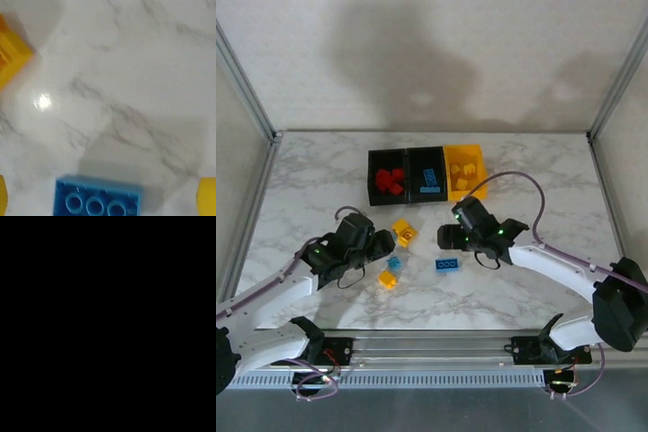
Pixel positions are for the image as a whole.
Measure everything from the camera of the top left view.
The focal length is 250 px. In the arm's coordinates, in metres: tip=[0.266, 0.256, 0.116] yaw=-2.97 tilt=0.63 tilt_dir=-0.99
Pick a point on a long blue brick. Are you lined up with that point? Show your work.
Long blue brick: pixel (97, 206)
Going straight down, the gripper lands at: (140, 158)
Offset right in the image ≈ -0.029 m
Offset up in the image ≈ -0.034 m
Image right, in the arm's axes = (cos(yaw), sin(yaw)) = (cos(-2.97), sin(-2.97)) = (-0.985, -0.171)
Image up, in the arm's axes = (-sin(yaw), cos(yaw)) = (0.171, -0.985)
Move = offset right × image right + offset up × image up = -0.029 × (-0.985, -0.171) + (-0.034) × (0.171, -0.985) = (0.023, 0.038) m
New position = tip + move = (0.266, 0.256) + (0.023, 0.038) = (0.289, 0.294) m
Length of the move = √(0.023² + 0.038²) = 0.044 m
Lined up (within 0.02 m)? 0.044 ≥ 0.02, so no
